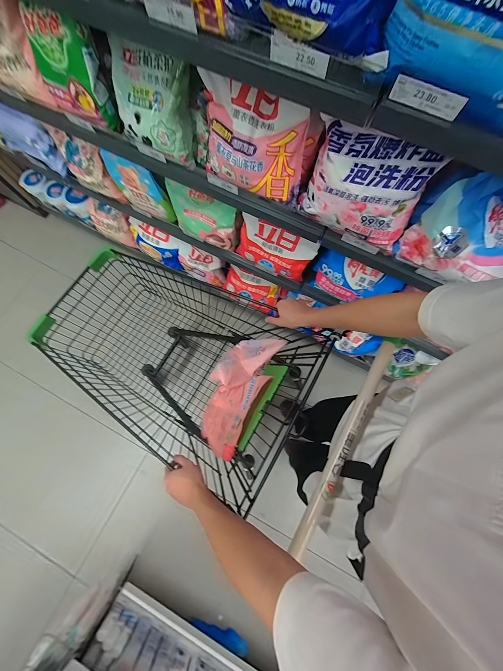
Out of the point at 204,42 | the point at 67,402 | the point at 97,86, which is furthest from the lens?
the point at 67,402

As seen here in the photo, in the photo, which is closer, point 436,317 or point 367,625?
point 367,625

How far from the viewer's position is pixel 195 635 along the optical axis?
0.975 metres

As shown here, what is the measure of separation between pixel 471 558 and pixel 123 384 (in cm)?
96.4

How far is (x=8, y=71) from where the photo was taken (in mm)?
759

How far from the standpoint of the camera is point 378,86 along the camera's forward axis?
396mm

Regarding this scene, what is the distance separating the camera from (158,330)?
1020 mm

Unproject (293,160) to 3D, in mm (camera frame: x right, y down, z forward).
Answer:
(100, -418, 606)

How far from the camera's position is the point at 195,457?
28.99 inches

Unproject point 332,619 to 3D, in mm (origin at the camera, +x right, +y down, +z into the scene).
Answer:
(70, 247, 221)

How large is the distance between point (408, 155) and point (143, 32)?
22.26 inches

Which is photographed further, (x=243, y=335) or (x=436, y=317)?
(x=243, y=335)

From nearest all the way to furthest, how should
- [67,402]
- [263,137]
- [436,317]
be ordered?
[436,317], [263,137], [67,402]

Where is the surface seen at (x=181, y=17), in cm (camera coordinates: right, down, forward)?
(-11.9, -54.4, 43.5)

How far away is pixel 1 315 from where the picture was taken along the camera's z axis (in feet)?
5.111

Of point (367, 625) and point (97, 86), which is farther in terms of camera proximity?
point (97, 86)

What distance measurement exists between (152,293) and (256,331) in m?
0.455

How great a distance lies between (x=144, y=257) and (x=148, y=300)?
65.2 centimetres

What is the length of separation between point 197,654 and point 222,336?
1172 millimetres

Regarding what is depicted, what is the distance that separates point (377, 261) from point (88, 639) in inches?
57.63

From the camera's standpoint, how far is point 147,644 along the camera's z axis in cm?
89.2

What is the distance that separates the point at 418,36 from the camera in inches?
12.69

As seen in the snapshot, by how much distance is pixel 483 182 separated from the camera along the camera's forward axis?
0.475 m
